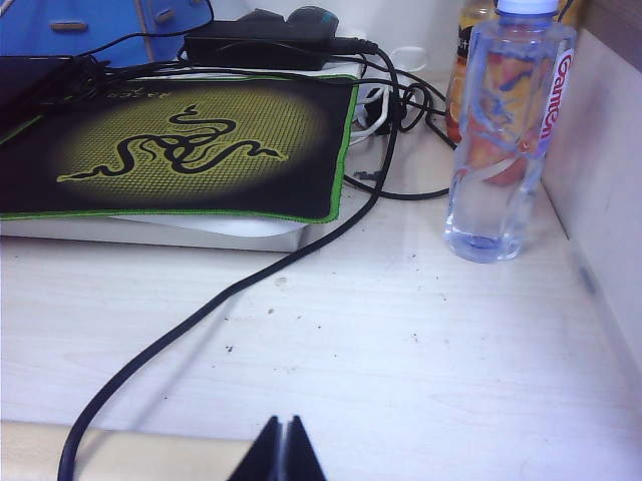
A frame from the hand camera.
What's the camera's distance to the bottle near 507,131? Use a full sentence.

The camera sees the bottle near 507,131 at a depth of 278 mm.

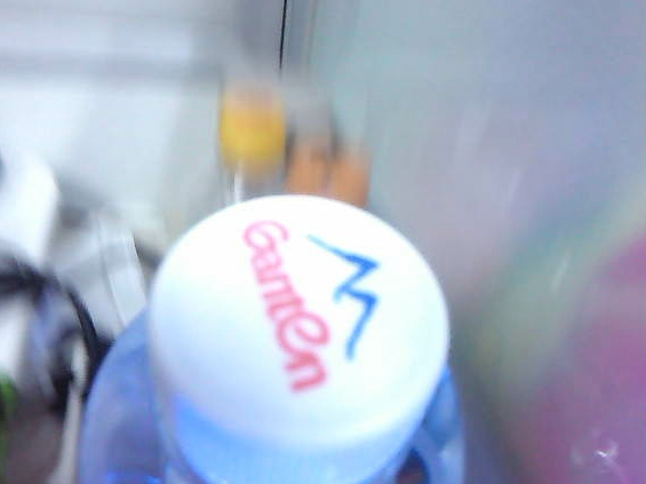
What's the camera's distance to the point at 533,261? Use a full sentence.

The camera sees the point at 533,261 at a depth of 166 mm.

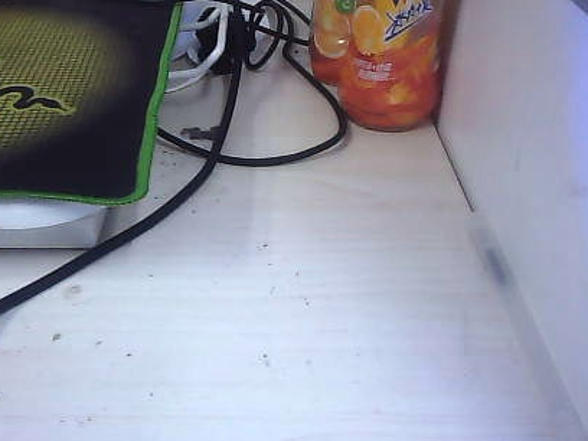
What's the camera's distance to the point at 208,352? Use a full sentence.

The camera sees the point at 208,352 at a depth of 287 mm.

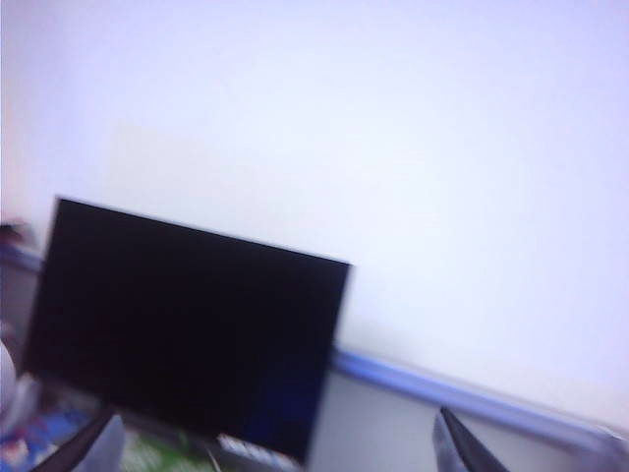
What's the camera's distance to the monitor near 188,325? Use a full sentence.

The camera sees the monitor near 188,325 at a depth of 708 mm.

